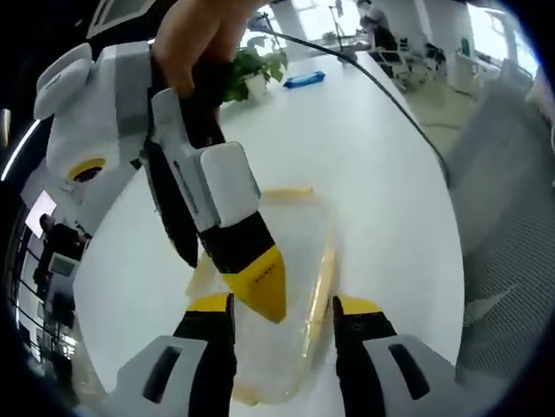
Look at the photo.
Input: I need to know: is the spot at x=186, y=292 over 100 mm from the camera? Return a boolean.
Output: true
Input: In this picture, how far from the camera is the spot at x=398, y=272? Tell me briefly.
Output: About 156 mm from the camera.
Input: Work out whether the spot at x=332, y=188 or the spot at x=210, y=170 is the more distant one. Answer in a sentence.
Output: The spot at x=332, y=188 is farther.
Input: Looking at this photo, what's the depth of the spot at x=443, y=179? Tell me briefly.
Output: 192 mm from the camera.
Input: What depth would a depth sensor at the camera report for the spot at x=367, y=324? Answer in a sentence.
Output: I'd estimate 62 mm.
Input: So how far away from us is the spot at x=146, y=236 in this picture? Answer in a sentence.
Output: The spot at x=146, y=236 sits about 361 mm away.
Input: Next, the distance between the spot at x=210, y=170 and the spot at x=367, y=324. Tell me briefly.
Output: approx 88 mm
